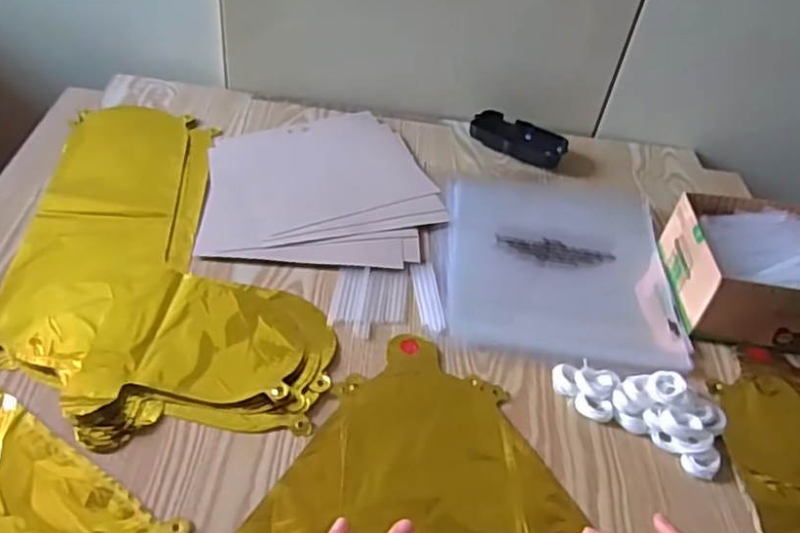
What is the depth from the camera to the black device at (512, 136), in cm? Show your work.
Opposite edges: (471, 120), (562, 157)
Actual size across the view ≈ 11.2 cm
Size in pixels = √((562 - 471)² + (157 - 120)²) = 98 px
Focal length ≈ 660 px
Distance from the camera = focal length × actual size / size in pixels = 660 × 11.2 / 98 = 75.4 cm
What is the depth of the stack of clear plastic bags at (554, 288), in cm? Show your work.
Opposite edges: (445, 276), (665, 276)
Actual size across the view ≈ 21.0 cm
Size in pixels = 665 - 445 = 220 px
Distance from the camera = focal length × actual size / size in pixels = 660 × 21.0 / 220 = 63.0 cm
